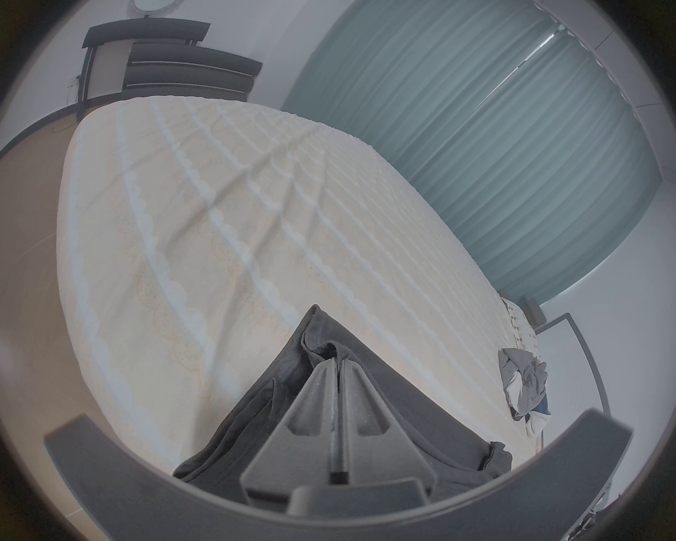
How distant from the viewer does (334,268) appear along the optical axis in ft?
0.780

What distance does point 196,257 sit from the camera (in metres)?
0.142

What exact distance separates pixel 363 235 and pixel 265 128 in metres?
0.368

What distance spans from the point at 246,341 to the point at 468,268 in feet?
3.178

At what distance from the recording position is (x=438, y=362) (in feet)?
0.837

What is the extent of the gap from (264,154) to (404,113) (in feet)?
4.881

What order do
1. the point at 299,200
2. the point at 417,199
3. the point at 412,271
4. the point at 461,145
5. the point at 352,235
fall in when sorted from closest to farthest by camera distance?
1. the point at 299,200
2. the point at 352,235
3. the point at 412,271
4. the point at 417,199
5. the point at 461,145

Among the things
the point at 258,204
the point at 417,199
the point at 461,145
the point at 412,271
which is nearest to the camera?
the point at 258,204

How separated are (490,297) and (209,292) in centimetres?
117.5

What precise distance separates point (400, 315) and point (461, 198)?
1.433 meters

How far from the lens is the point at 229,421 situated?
0.297ft

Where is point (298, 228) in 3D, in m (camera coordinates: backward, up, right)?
(-0.238, 0.056, -0.051)

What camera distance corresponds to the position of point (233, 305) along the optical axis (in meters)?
0.142

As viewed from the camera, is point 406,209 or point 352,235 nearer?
point 352,235

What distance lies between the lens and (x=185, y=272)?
13.0cm

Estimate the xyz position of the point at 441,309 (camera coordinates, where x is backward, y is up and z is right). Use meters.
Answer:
(-0.358, -0.084, 0.226)

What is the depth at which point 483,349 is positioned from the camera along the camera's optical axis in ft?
1.303

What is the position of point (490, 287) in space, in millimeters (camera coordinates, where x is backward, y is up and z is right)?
(-944, -111, 971)

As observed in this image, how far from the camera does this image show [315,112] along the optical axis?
1.477 m

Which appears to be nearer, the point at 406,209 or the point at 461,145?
the point at 406,209

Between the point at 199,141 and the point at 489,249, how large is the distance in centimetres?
181.7

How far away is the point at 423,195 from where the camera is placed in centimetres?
135.0

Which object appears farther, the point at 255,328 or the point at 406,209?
the point at 406,209
